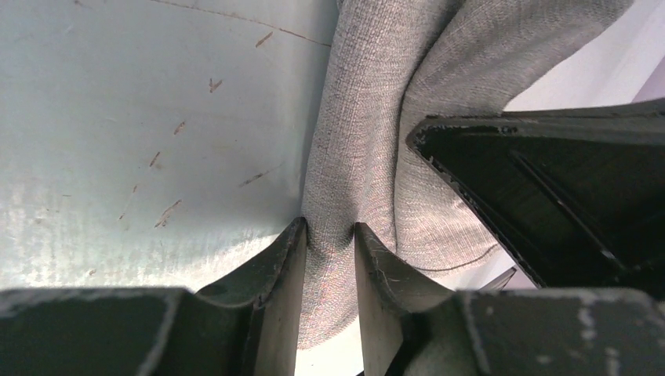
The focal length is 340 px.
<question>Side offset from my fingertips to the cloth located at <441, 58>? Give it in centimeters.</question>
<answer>For the cloth located at <441, 58>: 4.5 cm right.</answer>
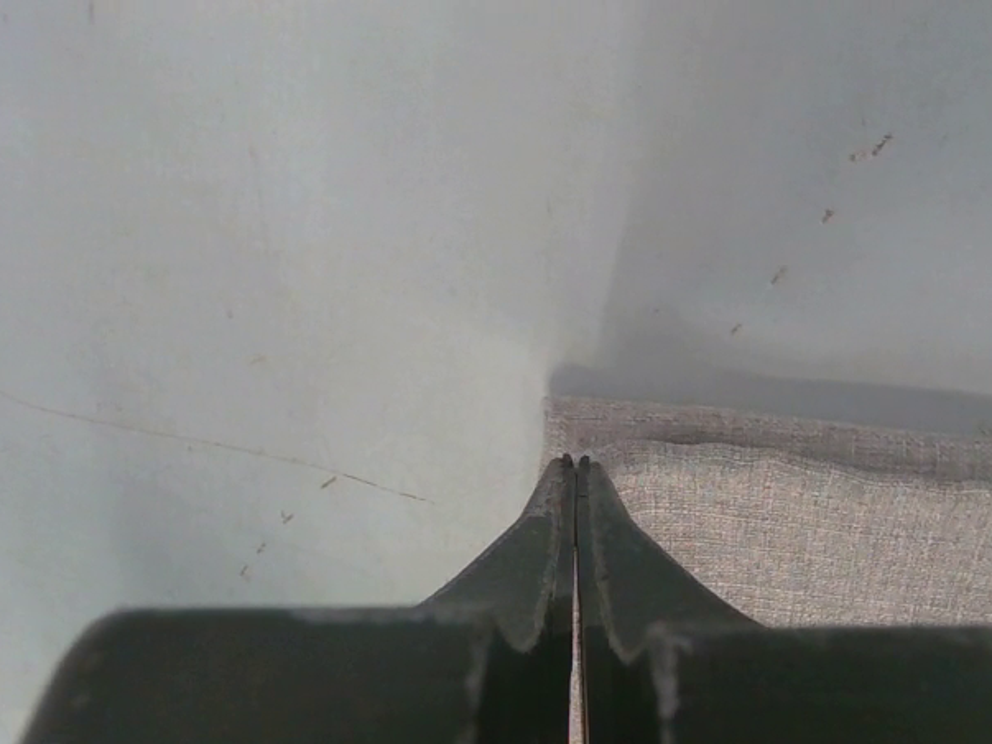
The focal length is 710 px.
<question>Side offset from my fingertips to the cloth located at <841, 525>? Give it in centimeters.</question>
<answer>For the cloth located at <841, 525>: 6.0 cm right.</answer>
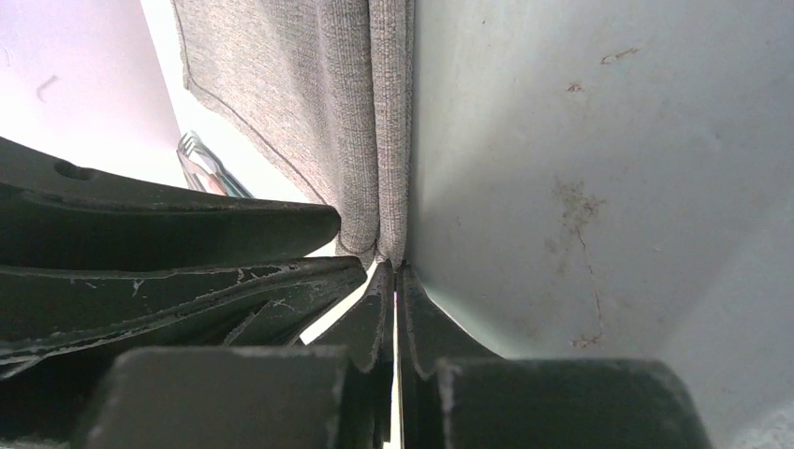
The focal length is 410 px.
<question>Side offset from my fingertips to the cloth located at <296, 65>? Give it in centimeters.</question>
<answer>For the cloth located at <296, 65>: 3.8 cm left.</answer>
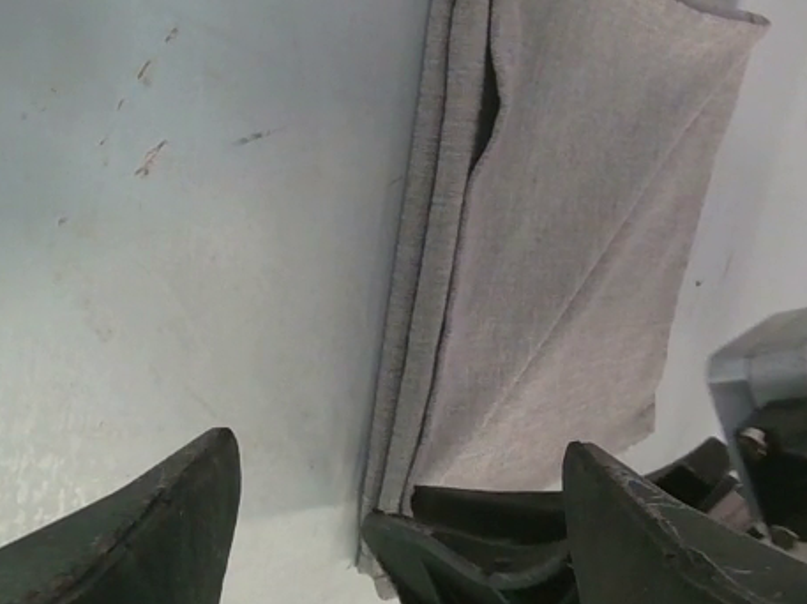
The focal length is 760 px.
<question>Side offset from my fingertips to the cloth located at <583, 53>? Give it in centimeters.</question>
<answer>For the cloth located at <583, 53>: 7.3 cm right.</answer>
